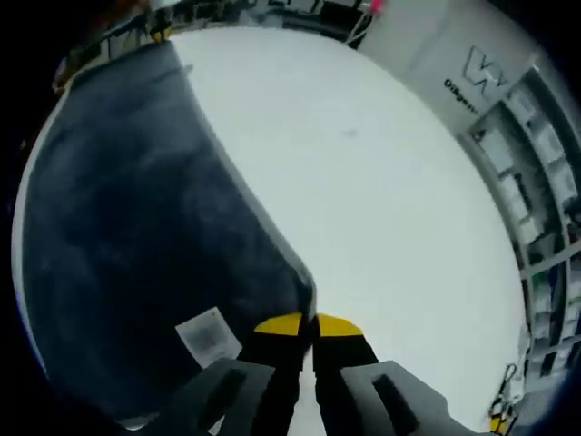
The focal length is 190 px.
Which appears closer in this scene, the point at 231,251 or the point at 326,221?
the point at 231,251

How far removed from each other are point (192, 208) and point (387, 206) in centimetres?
17.7

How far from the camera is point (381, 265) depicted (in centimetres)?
15.5

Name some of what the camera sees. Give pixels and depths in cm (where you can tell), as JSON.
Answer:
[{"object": "towel", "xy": [136, 236], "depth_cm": 9.7}, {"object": "small grey-white label", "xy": [209, 334]}, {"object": "bare tabletop", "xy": [390, 209], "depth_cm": 18.6}]

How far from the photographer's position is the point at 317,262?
5.44 inches

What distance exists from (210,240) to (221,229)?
0.01 m

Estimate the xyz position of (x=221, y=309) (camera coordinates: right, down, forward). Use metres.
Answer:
(-0.049, 0.050, 0.102)

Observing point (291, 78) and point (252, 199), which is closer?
point (252, 199)

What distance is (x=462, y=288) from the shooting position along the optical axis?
0.611ft

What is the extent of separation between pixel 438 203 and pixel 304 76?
0.977 ft

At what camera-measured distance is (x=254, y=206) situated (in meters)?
0.14

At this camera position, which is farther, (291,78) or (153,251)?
(291,78)

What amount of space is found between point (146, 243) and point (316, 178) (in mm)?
148

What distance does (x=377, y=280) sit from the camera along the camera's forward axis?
0.487 ft

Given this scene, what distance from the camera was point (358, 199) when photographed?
0.573ft

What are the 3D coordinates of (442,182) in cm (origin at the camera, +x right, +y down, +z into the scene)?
(24.5, -7.7, 26.4)

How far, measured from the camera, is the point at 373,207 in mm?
178

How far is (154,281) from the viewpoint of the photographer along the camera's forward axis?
0.306 feet
